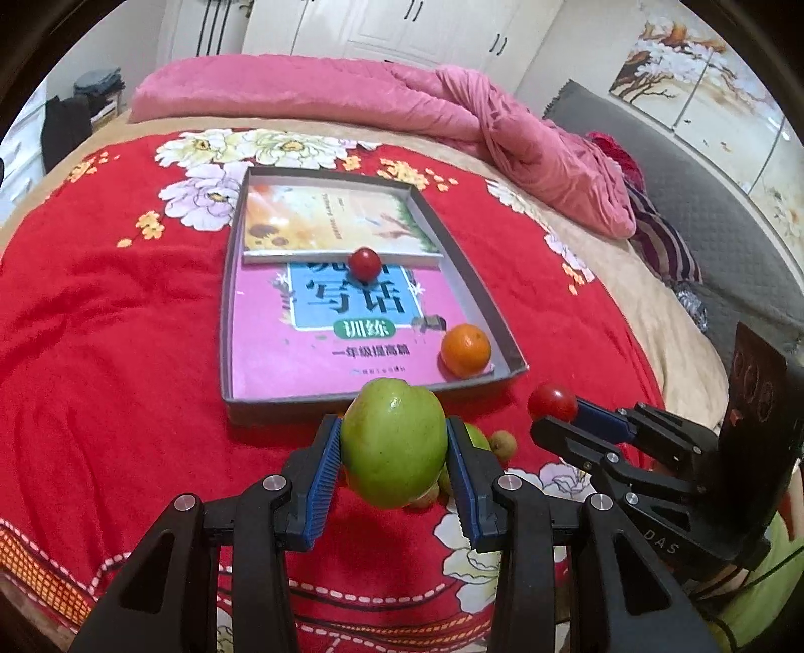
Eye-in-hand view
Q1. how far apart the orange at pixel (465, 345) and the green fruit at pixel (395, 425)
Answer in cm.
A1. 14.3 centimeters

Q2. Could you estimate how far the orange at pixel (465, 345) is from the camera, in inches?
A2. 9.0 inches

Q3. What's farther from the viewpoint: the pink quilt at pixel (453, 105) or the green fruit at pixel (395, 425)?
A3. the pink quilt

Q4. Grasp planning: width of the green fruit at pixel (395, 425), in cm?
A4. 3.7 centimeters

